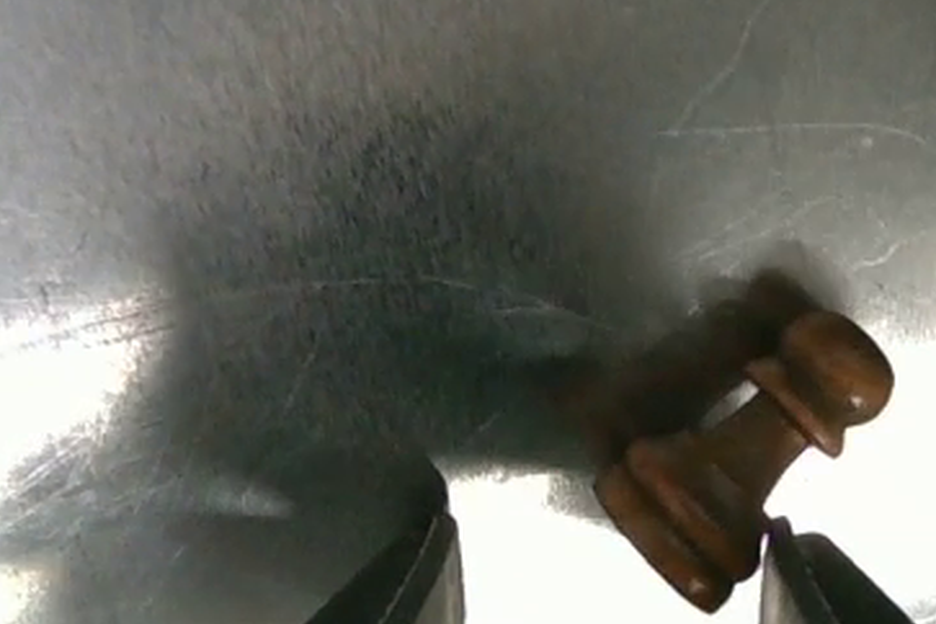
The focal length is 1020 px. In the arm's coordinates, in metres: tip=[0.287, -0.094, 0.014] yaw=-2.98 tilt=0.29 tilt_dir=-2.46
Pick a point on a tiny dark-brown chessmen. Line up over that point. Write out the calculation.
Tiny dark-brown chessmen: pixel (689, 491)
Where the gripper would land: (605, 556)
Gap right in the picture ≈ 0.004 m
Gap up in the picture ≈ 0.014 m
Picture right, in the arm's axes = (cos(yaw), sin(yaw)) = (cos(-2.98), sin(-2.98)) = (-0.987, -0.161)
Picture up, in the arm's axes = (-sin(yaw), cos(yaw)) = (0.161, -0.987)
Move = gap right × picture right + gap up × picture up = 0.004 × (-0.987, -0.161) + 0.014 × (0.161, -0.987) = (-0.002, -0.014) m
Target = tip + move = (0.287, -0.094) + (-0.002, -0.014) = (0.285, -0.108) m
Distance to move = √((-0.002)² + (-0.014)²) = 0.014 m
Lined up before moving (within 0.02 m)? 0.014 < 0.02, so yes
